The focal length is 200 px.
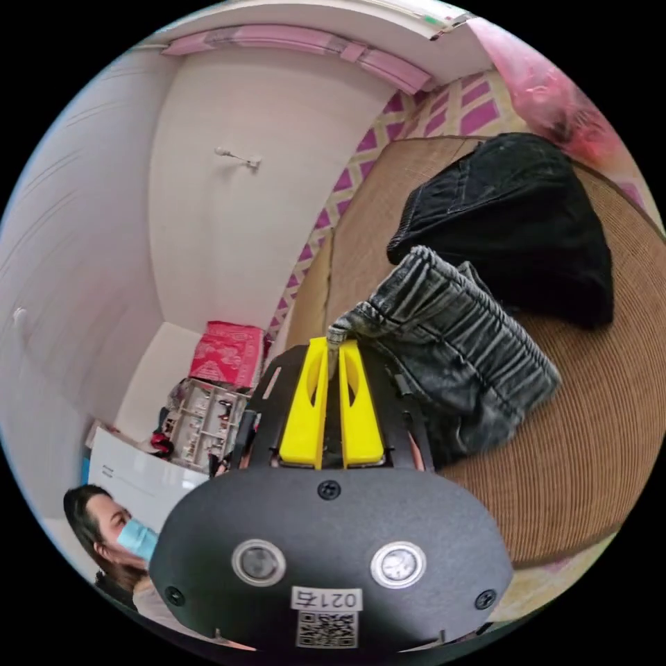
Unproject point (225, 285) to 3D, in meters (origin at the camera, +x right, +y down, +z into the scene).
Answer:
(-1.591, -0.810, 2.558)

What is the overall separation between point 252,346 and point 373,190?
2.907m

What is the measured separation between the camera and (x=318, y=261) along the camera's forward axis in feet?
6.203

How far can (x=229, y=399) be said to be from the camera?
3059 millimetres

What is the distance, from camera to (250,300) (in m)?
2.813

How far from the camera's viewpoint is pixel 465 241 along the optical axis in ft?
0.828

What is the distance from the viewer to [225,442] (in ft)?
8.897

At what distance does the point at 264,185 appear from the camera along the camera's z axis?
1518mm

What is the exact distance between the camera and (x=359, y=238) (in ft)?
3.202

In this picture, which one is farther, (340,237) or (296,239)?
(296,239)

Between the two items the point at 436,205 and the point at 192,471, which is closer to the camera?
the point at 436,205

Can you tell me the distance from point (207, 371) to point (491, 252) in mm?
3502

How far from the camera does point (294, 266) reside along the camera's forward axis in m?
2.329

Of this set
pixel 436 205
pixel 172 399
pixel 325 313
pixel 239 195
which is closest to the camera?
pixel 436 205

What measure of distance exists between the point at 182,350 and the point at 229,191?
2986 mm

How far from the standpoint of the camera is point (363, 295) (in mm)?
716

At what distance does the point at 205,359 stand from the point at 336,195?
3.001m

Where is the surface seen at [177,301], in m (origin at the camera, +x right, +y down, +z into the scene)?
(-2.755, -0.693, 2.760)

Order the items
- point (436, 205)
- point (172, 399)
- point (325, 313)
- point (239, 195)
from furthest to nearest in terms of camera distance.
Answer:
point (172, 399) > point (239, 195) > point (325, 313) > point (436, 205)

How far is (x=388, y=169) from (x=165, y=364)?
424.2 centimetres

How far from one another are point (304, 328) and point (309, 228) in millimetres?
1214

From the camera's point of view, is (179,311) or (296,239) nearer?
(296,239)

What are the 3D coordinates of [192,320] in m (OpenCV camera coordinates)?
(-2.699, -0.400, 3.160)
